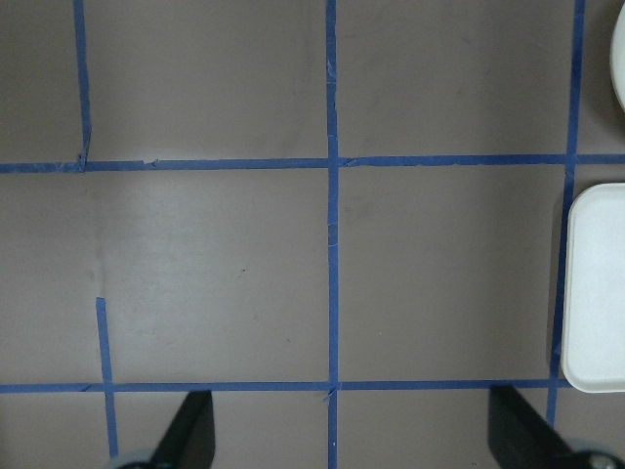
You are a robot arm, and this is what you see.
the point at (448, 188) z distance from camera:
460 millimeters
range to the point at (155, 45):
440 millimeters
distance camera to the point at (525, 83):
444 millimeters
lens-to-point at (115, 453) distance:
511 millimeters
